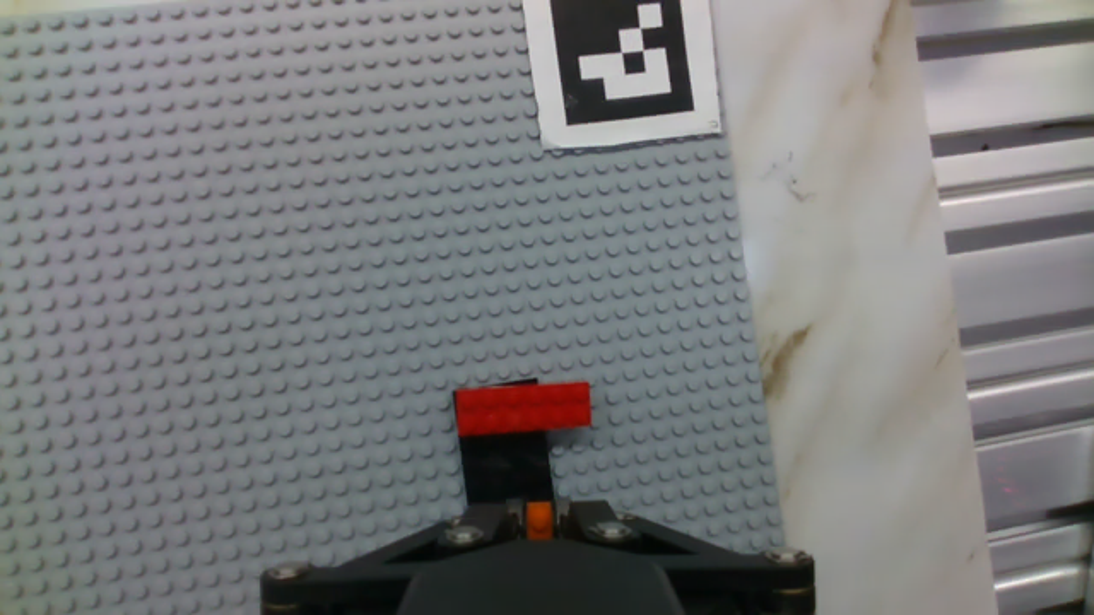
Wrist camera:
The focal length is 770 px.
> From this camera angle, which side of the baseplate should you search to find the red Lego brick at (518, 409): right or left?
right
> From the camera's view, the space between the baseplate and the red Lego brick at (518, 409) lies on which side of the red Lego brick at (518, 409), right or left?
left
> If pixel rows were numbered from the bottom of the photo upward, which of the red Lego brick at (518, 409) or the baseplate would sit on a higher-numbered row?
the baseplate
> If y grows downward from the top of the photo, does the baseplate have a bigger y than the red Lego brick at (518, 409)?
no
